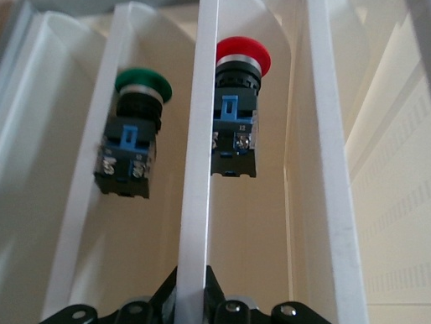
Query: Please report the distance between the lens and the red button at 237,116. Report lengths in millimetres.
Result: I'd say 176 mm.
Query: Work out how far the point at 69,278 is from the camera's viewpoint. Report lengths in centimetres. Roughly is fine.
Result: Around 16 cm.
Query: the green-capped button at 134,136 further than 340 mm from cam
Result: No.
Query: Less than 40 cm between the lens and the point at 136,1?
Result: Yes.
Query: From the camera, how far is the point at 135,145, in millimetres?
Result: Estimated at 186 mm.
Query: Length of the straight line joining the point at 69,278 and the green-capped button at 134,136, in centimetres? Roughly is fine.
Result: Around 8 cm, point to point.
